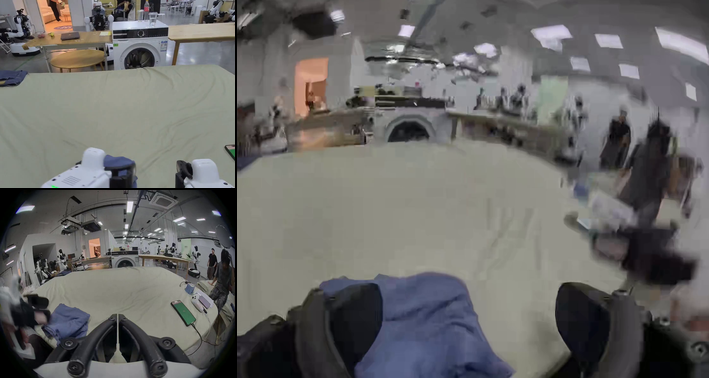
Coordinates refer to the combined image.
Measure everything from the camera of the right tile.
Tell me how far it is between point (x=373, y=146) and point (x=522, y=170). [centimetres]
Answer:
A straight line from point (x=373, y=146) to point (x=522, y=170) would be 83.2 cm long.
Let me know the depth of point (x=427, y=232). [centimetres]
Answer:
The distance between the lens and point (x=427, y=232) is 36.4 cm.
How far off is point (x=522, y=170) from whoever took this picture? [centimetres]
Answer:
Point (x=522, y=170) lies at roughly 100.0 cm from the camera.
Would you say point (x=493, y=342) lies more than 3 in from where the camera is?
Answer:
yes
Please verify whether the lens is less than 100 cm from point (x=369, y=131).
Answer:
no
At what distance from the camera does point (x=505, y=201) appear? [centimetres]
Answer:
The distance from the camera to point (x=505, y=201) is 57.4 cm.
